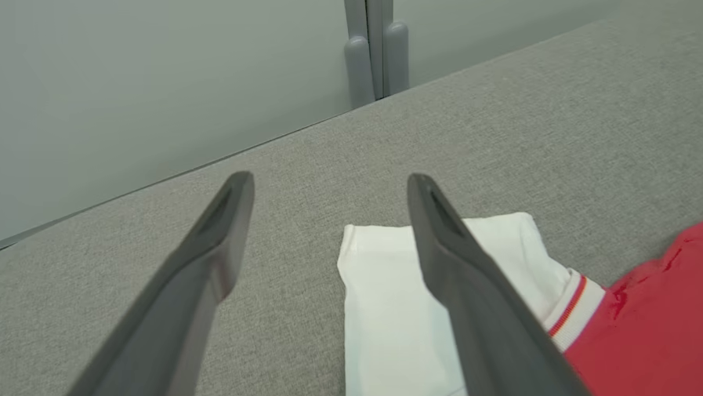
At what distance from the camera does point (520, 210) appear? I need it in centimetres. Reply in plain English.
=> Point (520, 210) sits 26.5 centimetres from the camera.
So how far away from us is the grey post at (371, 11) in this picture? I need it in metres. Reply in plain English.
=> From where the picture was taken, the grey post at (371, 11) is about 0.552 metres away.
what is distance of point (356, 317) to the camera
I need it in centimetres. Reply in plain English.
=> The distance from the camera to point (356, 317) is 23.3 centimetres.
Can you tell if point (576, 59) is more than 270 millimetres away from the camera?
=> Yes
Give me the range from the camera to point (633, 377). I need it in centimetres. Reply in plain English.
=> From the viewpoint of this photo, point (633, 377) is 20.9 centimetres away.
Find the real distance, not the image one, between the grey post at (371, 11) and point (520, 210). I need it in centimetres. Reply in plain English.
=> The straight-line distance between the grey post at (371, 11) and point (520, 210) is 41.6 centimetres.
